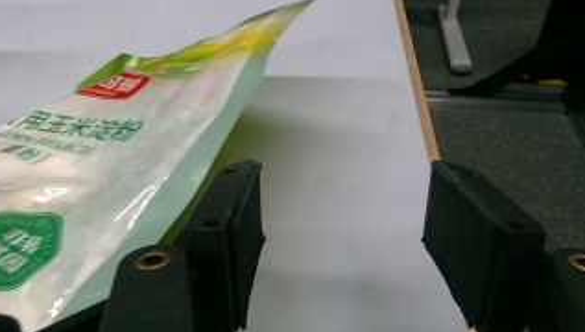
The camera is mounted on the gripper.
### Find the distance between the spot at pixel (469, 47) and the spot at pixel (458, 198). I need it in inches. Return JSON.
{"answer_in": 62.2}

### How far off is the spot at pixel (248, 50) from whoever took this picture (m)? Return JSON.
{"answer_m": 0.142}

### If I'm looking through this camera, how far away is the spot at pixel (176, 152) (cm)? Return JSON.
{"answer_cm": 11.7}

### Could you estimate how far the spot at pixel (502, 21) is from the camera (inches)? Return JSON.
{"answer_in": 62.8}

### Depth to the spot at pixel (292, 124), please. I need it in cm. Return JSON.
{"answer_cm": 21.1}

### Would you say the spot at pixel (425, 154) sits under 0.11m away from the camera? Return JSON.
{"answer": false}

